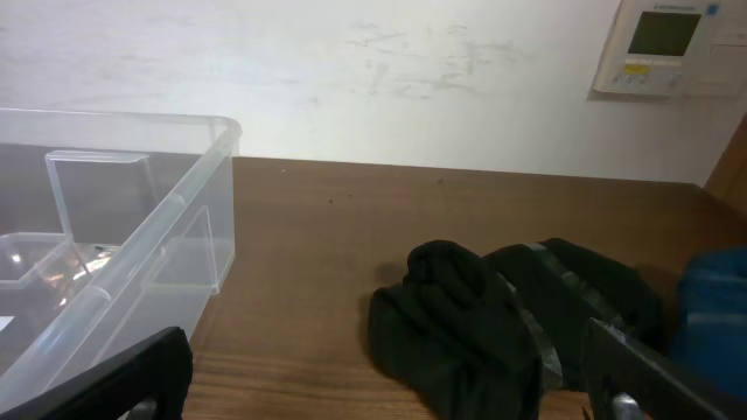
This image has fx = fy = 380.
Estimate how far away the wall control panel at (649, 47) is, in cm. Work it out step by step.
True span ≈ 13.9 cm
Endpoints: (606, 47), (707, 47)
Apparent span = 707 − 606 = 101 px
Depth = focal length × true span ÷ apparent span = 380 × 13.9 ÷ 101 = 52.3 cm
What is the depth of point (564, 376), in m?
0.255
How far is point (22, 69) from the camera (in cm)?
56.0
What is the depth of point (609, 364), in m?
0.081
